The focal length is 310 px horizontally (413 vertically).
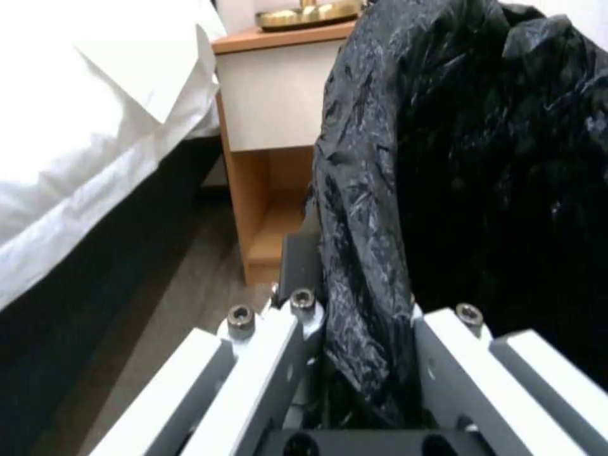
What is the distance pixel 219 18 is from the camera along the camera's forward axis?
0.874m

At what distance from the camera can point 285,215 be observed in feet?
2.953

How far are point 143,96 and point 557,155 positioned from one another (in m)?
0.419

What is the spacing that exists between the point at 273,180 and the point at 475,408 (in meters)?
0.971

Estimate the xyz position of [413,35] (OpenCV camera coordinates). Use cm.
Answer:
(4.3, -5.7, 12.1)

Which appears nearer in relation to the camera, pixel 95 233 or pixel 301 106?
pixel 95 233

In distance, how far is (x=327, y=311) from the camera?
0.095m

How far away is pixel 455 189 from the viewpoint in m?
0.184

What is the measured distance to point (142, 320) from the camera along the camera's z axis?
0.759 m

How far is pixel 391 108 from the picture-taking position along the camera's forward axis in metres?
0.110

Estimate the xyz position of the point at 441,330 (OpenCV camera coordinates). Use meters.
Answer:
(0.037, 0.021, 0.083)

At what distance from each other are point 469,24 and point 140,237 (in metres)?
0.543

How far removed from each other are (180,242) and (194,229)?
0.063 m

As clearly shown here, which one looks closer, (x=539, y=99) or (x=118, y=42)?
(x=539, y=99)

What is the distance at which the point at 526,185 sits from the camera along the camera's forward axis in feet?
0.591

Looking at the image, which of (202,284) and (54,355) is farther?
(202,284)

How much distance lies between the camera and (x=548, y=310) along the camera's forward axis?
192 mm

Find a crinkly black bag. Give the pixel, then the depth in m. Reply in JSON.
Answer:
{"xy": [456, 158], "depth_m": 0.177}
